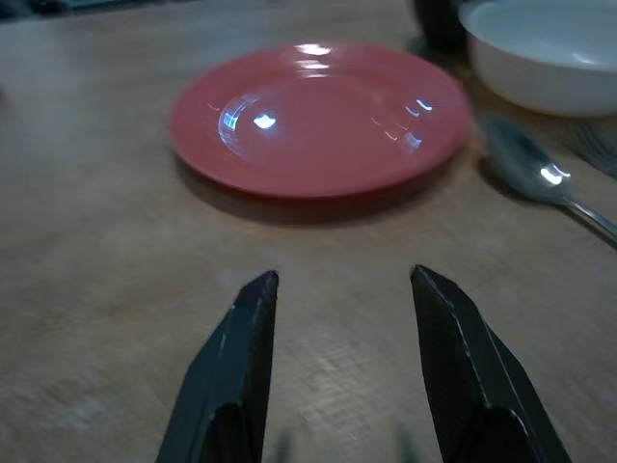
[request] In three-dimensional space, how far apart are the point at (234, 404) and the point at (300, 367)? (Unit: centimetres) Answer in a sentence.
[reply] From the point at (234, 404) to the point at (300, 367) it is 9.7 cm.
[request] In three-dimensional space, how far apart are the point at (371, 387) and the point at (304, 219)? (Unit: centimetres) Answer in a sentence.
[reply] From the point at (371, 387) to the point at (304, 219) it is 9.7 cm.
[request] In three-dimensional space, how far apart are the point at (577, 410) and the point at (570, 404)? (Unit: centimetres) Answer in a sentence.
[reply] From the point at (577, 410) to the point at (570, 404) it is 0.3 cm.
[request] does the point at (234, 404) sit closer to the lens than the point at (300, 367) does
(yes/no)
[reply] Yes.
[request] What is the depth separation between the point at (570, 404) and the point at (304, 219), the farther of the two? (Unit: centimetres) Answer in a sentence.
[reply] The camera's distance to the point at (304, 219) is greater than its distance to the point at (570, 404) by 7.5 cm.
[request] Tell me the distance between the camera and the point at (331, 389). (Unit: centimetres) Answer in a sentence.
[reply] The scene depth at the point at (331, 389) is 15.1 cm.
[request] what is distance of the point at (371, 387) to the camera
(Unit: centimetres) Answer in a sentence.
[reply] Seen from the camera, the point at (371, 387) lies at a depth of 15.1 cm.
